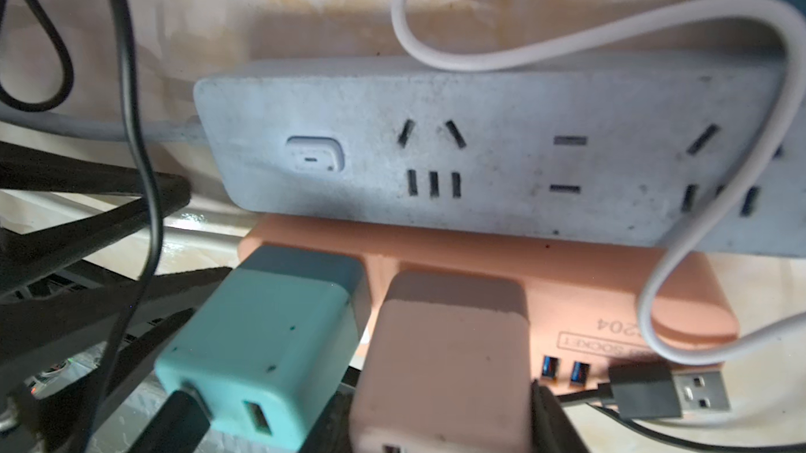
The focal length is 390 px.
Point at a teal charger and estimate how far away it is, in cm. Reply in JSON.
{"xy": [264, 349], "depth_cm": 9.8}
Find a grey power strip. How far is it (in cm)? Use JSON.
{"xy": [583, 147], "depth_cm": 9.8}
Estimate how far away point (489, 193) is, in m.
0.110
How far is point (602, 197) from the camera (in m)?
0.103
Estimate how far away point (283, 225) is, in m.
0.135
